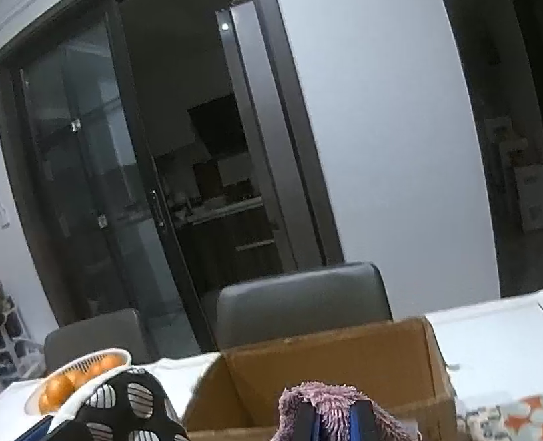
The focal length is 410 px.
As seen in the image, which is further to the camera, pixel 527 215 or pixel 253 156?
pixel 527 215

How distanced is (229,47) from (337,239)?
100.5 centimetres

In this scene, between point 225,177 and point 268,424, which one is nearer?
point 268,424

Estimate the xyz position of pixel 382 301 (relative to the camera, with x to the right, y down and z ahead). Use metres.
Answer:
(0.207, 0.148, 0.737)

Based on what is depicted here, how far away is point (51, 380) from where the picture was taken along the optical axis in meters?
0.681

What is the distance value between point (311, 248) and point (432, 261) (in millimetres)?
494

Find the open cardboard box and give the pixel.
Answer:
(326, 373)

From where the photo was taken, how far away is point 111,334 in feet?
3.065

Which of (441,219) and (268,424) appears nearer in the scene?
(268,424)

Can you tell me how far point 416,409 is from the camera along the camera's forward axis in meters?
0.249

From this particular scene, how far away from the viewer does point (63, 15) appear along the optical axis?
5.438 ft

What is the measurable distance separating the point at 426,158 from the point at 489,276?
0.517m

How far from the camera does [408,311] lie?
4.970ft

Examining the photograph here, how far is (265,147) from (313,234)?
0.432 meters

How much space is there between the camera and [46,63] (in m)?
1.823

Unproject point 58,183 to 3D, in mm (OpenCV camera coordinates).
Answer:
(-1105, -240, 1935)

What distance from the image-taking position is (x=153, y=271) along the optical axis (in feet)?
6.257

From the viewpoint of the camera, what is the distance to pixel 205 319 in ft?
6.248
